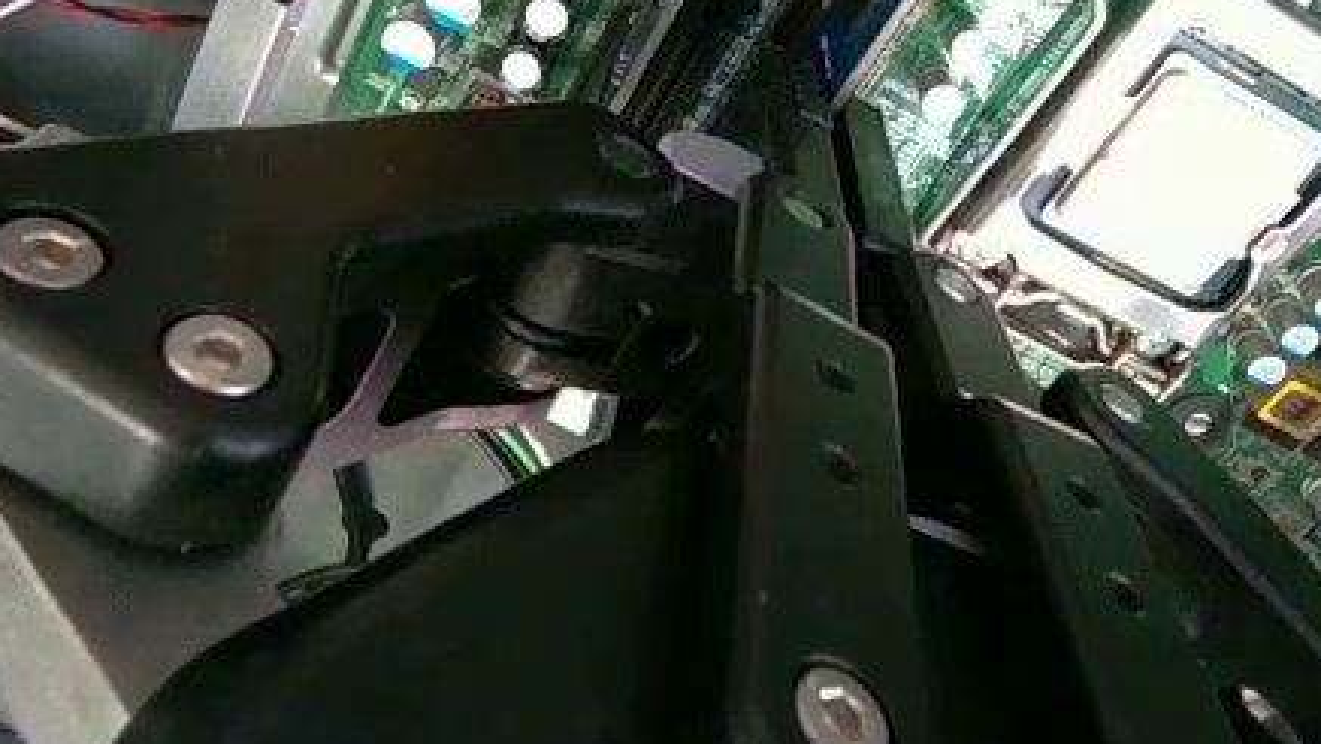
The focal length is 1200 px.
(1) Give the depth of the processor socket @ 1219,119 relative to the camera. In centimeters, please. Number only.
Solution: 17.4
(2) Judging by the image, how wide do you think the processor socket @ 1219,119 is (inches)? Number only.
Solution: 2.2
